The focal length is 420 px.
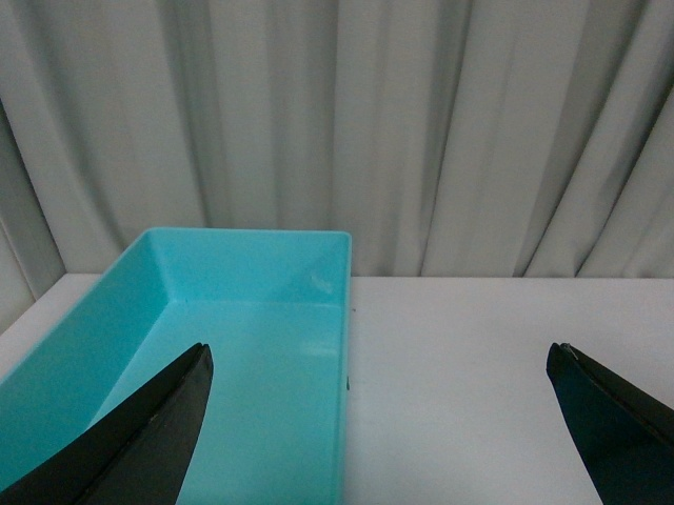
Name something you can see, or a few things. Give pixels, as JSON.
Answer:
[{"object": "turquoise bin", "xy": [201, 264]}]

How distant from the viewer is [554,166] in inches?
19.47

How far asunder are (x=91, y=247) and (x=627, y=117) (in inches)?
26.17

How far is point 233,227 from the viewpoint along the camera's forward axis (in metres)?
0.540

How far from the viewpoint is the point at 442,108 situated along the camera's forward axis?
1.511 ft

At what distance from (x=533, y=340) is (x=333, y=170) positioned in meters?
0.305

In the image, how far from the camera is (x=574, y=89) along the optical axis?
0.448 m

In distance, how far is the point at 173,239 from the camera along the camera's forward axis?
497 mm

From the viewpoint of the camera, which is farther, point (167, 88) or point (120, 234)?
point (120, 234)

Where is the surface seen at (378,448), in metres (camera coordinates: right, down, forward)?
(0.037, 0.166, 0.365)

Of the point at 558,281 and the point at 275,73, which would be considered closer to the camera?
the point at 275,73

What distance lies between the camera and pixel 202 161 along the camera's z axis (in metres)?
0.495

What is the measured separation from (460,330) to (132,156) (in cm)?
43.8

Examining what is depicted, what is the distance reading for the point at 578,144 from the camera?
483 millimetres

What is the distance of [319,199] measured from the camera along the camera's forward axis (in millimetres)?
524

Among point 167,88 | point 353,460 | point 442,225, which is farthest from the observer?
point 442,225

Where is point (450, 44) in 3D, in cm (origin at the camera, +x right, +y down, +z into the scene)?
(11.6, -21.9, 42.7)

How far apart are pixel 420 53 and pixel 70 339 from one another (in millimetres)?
422
